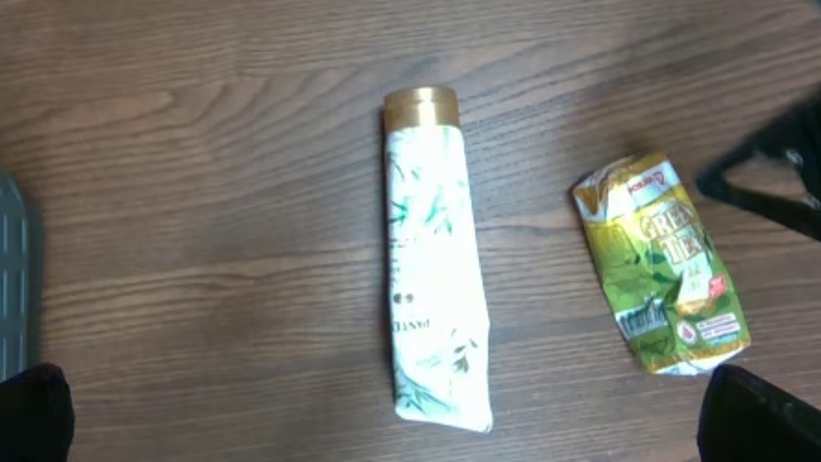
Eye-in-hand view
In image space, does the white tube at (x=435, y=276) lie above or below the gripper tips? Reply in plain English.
In the picture, the white tube at (x=435, y=276) is above the gripper tips.
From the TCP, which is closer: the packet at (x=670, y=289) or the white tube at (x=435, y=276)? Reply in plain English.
The white tube is nearest.
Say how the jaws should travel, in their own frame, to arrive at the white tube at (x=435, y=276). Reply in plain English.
It's 3.6 cm right, 13.2 cm down and 22.6 cm forward.
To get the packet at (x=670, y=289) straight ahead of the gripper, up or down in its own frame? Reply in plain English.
In the gripper frame, pointing straight at the packet at (x=670, y=289) requires the gripper to move down.
